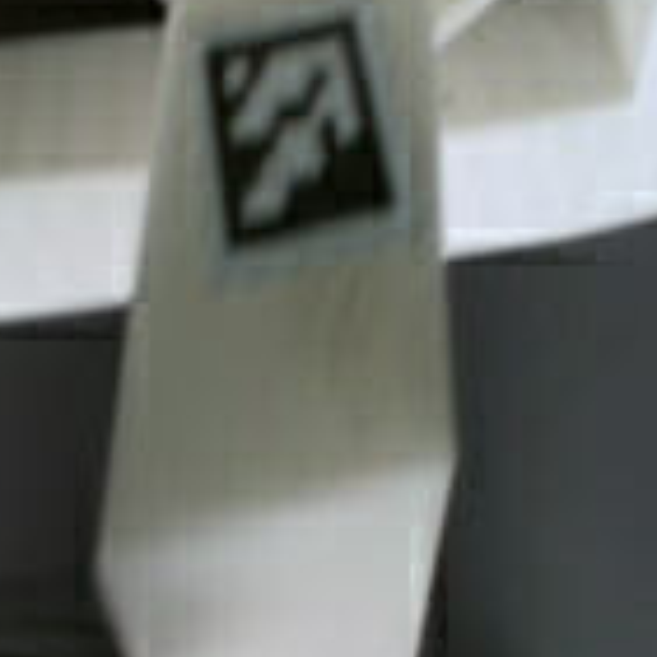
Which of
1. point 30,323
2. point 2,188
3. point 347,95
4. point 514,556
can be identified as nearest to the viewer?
point 347,95

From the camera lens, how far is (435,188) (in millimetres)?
86

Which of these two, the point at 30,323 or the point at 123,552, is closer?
the point at 123,552

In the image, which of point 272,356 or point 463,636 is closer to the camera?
point 272,356

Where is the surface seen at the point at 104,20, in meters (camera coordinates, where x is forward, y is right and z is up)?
(0.166, -0.050, 0.039)

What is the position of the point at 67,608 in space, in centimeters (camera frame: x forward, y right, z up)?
(25.2, -9.1, -5.5)

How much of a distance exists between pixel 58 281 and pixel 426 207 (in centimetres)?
9.6

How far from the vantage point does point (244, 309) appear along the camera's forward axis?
8.0 cm

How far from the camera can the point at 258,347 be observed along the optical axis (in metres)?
0.079

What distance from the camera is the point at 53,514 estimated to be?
0.761 feet

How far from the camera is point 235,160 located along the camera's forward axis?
88mm

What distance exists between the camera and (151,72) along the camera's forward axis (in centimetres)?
15.9

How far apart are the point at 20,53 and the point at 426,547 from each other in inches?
4.82

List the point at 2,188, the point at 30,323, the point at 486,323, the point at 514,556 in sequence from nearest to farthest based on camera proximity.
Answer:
the point at 2,188 → the point at 30,323 → the point at 486,323 → the point at 514,556

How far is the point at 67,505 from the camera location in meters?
0.231

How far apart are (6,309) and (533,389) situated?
16.0 cm

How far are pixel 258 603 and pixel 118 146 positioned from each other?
8.6 centimetres

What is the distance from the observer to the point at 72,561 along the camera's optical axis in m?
0.243

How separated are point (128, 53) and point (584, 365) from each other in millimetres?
154

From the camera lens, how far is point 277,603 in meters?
0.080

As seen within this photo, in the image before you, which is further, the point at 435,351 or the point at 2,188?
the point at 2,188

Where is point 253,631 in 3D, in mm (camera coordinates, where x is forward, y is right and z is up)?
(82, -8, -19)

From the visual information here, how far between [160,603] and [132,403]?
1.2 centimetres
